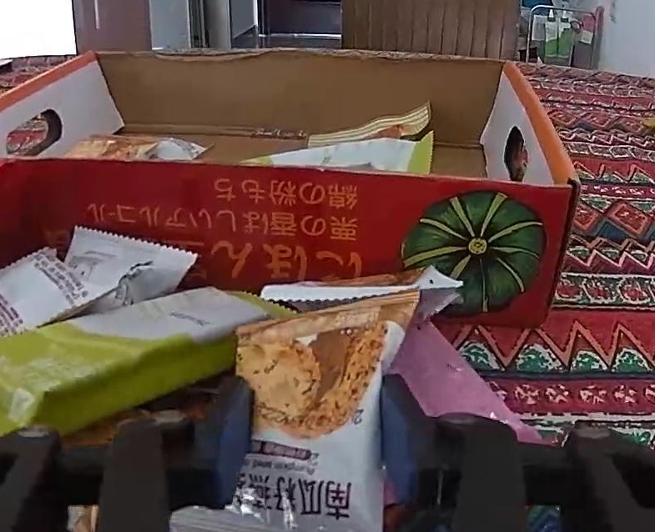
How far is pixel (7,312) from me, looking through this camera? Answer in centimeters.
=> 20.8 centimeters
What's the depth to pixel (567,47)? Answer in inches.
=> 73.3 inches
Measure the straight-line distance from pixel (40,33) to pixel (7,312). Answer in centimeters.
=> 309.4 centimeters
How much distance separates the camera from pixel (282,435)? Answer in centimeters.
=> 13.4 centimeters
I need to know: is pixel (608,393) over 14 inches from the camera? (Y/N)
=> N
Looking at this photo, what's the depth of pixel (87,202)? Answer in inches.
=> 10.4 inches
